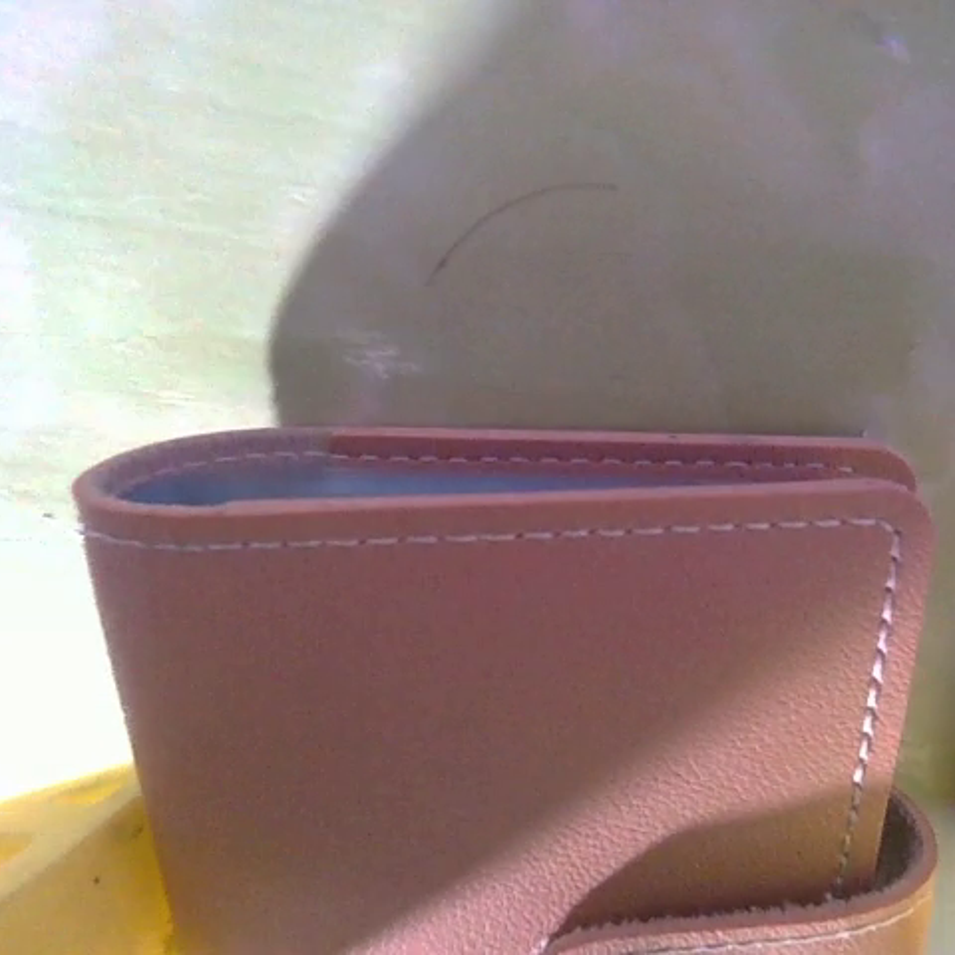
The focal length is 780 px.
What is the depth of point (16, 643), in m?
0.091
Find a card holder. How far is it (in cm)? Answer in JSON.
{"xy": [512, 679], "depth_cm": 6.5}
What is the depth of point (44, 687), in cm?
9.3
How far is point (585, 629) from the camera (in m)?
0.064
